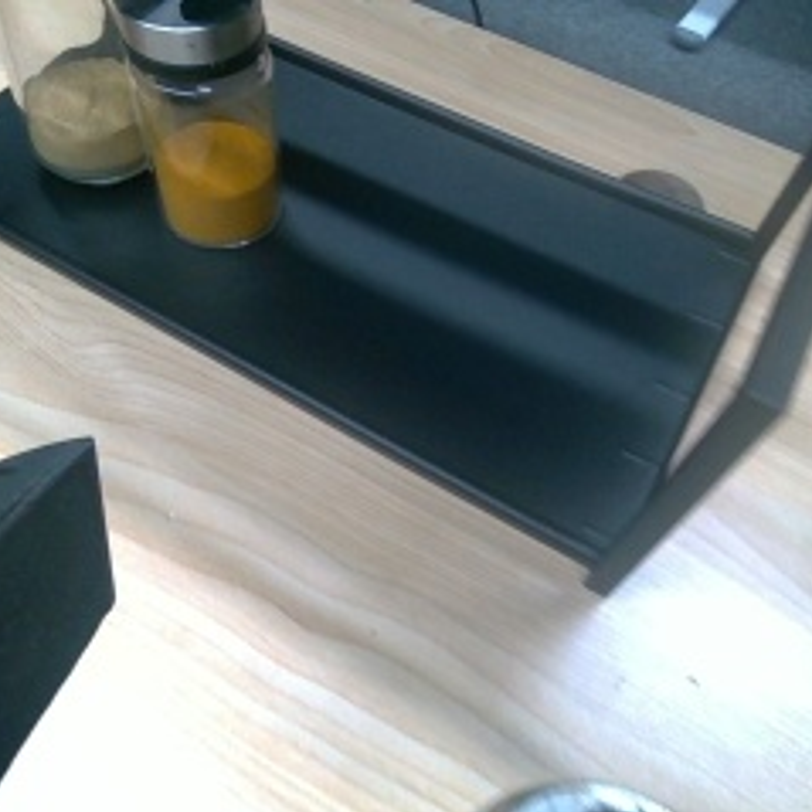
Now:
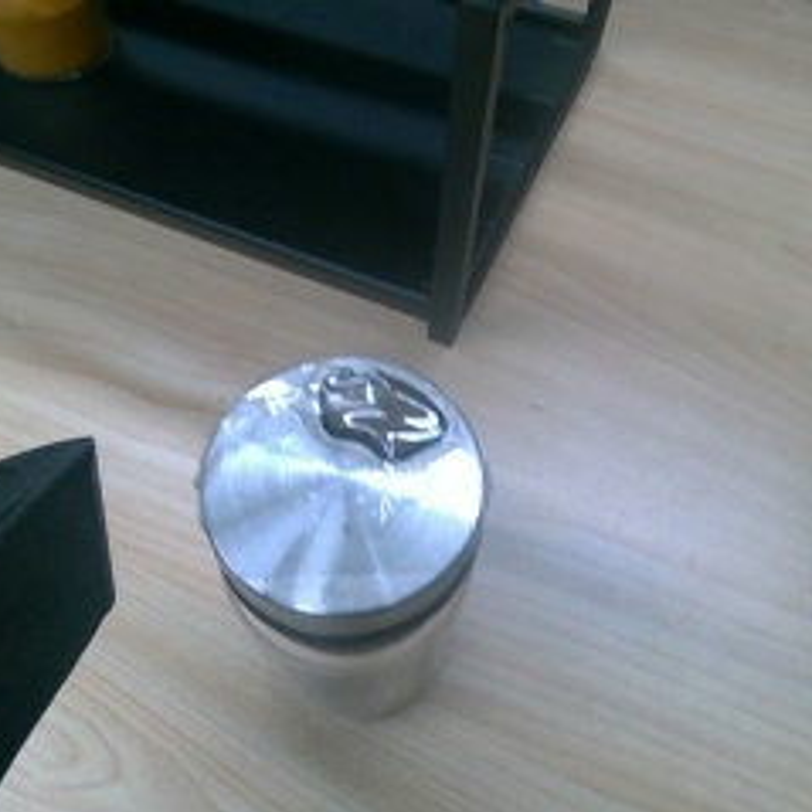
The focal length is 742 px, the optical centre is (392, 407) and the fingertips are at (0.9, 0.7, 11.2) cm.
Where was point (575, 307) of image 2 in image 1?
[735, 565]
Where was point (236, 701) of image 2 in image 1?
out of view
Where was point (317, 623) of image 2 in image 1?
out of view
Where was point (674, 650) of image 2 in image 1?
out of view
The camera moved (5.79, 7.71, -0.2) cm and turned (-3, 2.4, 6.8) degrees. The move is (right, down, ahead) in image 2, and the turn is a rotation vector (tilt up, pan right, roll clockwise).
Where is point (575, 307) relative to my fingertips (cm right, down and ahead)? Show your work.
In image 1: (735, 565)
Lens distortion: small
With the camera's turn undone = (735, 565) rotated by (3, -2.4, -6.8) degrees = (709, 484)
Shift in y = 484 - 307 = 177 px
Pixels from centre = 484 - 407 = 77 px
Depth = (focal length * move down - pixels from centre * move ahead) / shift = (742 * 7.71 - 77 * (-0.2)) / 177 = (5720.82 - (-15.4)) / 177 = 5736.22 / 177 = 32.4 cm
Right of the camera = (x - centre x) * depth / focal length = (575 - 392) * 32.4 / 742 = 8.0 cm
Down from the camera = (y - centre y) * depth / focal length = (307 - 407) * 32.4 / 742 = -4.4 cm
From the fingertips = (right, down, depth) - fingertips = (8.0, -4.4, 32.4) - (0.9, 0.7, 11.2) = (7.1, -5.1, 21.2) cm
Would closing now pinch that exact spot? no
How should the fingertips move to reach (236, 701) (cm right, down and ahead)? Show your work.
In image 1: out of view, so can't triangulate
Depth ≈ 23.7 cm
Right of the camera = (x - centre x) * depth / focal length = (236 - 392) * 23.7 / 742 = -5.0 cm
Down from the camera = (y - centre y) * depth / focal length = (701 - 407) * 23.7 / 742 = 9.4 cm
From the fingertips = (right, down, depth) - fingertips = (-5.0, 9.4, 23.7) - (0.9, 0.7, 11.2) = (-5.9, 8.7, 12.5) cm
Would closing now pinch that exact spot? no
